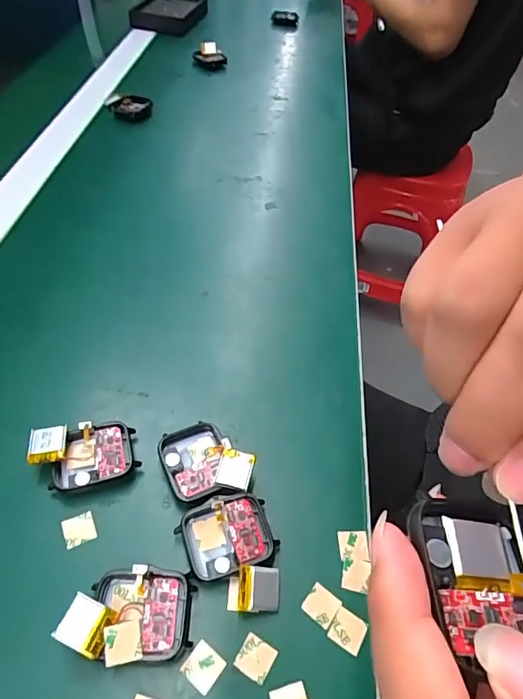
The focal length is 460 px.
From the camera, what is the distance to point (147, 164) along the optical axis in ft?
1.572

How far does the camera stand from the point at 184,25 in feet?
2.464

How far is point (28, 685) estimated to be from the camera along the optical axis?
0.201 m

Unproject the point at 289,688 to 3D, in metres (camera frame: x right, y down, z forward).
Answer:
(0.012, 0.150, 0.206)

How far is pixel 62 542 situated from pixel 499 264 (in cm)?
23.6

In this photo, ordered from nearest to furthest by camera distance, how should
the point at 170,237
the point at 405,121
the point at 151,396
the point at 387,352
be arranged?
1. the point at 151,396
2. the point at 170,237
3. the point at 405,121
4. the point at 387,352

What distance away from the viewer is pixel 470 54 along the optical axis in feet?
2.796

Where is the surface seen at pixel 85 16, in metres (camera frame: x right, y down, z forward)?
(-0.579, -1.092, 1.515)

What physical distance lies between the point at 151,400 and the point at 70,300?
120 millimetres

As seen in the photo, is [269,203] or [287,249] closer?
[287,249]

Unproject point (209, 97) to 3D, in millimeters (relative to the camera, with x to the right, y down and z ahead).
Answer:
(-69, -335, 615)

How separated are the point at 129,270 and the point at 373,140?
0.863 m

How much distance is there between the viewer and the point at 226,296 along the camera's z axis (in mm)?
364

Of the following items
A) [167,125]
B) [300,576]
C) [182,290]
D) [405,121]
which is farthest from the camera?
[405,121]

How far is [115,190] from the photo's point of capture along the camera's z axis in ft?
1.462

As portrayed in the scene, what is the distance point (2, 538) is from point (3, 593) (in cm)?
2.7

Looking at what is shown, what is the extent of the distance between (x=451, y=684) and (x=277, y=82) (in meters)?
0.692

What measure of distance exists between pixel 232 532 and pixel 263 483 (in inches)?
1.45

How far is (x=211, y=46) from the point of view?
25.92 inches

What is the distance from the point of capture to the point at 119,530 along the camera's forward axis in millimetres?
243

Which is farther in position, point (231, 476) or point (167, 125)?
point (167, 125)

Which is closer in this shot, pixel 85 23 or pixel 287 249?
pixel 287 249

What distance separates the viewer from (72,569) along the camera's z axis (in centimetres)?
23.0
